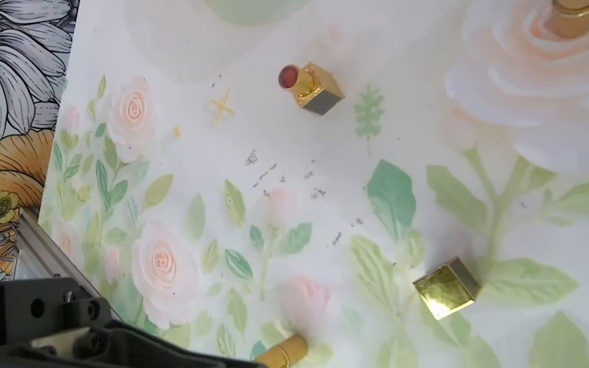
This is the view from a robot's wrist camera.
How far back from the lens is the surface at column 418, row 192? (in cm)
Its depth is about 28.3 cm.
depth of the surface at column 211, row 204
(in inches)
14.5 in or so.
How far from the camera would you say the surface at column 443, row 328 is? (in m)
It's 0.275 m away.
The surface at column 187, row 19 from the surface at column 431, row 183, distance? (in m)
Close to 0.284 m.
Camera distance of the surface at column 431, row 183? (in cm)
That's 27.9 cm.
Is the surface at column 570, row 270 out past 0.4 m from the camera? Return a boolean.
False
